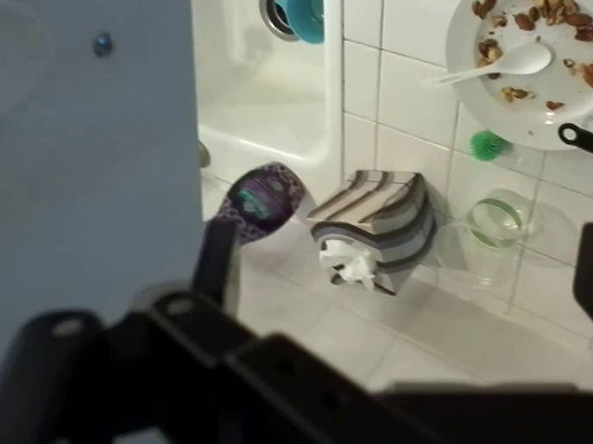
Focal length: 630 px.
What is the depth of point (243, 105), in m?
1.19
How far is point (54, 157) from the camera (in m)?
0.23
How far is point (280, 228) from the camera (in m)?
1.10
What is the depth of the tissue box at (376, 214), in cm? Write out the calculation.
Physical size ~ 14.7 cm
Edges: (343, 188), (426, 254)
Size in the image = sqrt((426 - 343)**2 + (254 - 188)**2) = 106 px
Depth = focal length * physical size / size in the image = 630 * 14.7 / 106 = 87.4 cm
